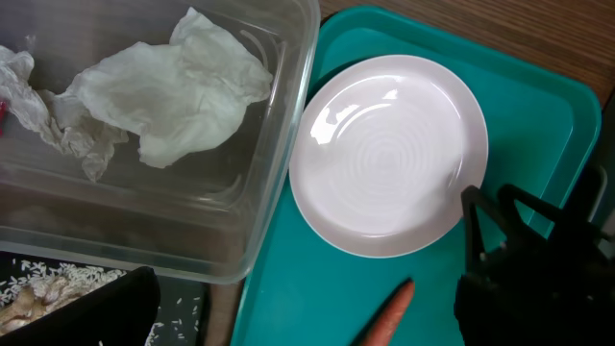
Prompt: In the image from the wrist camera, what shift lines the gripper up on the carrot at (385,317)?
Response: 82 mm right, 209 mm down

Prompt: For the white bowl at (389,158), what's the left/right correction for the gripper?
Response: 77 mm right

Prompt: The carrot at (385,317) is how far from the camera?
Response: ~329 mm

Prompt: 500 mm forward along the gripper axis — would that still leave it short of the white bowl? Return a boolean.
Response: false

